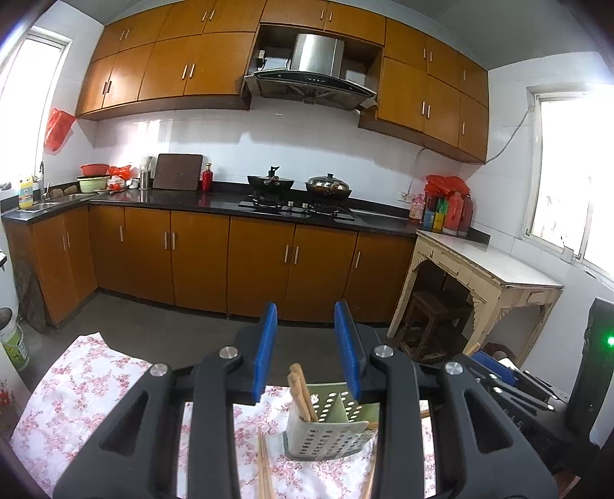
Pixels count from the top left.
<question>The point at (x=124, y=172) — depth in centimeters? A rough figure will do.</question>
<answer>Approx. 148 cm</answer>
<question>how far is it the point at (x=383, y=306) to the point at (x=257, y=251)
Report lengths in centimeters. A rough figure will do.</question>
<answer>Approx. 95 cm</answer>
<question>How far is the point at (x=383, y=306) from where the picture was taken in centimeters? A rough figure will do.</question>
<answer>Approx. 159 cm</answer>
<question>What distance is the point at (x=257, y=251) from the camera at in centimeters? A rough figure will do.</question>
<answer>Approx. 136 cm</answer>
<question>Of the point at (x=341, y=239) and the point at (x=120, y=369), which one is farther from the camera?</question>
<answer>The point at (x=341, y=239)</answer>
<question>How far from the camera would you say the point at (x=141, y=98) is in centimeters? A rough figure will do.</question>
<answer>Approx. 111 cm</answer>
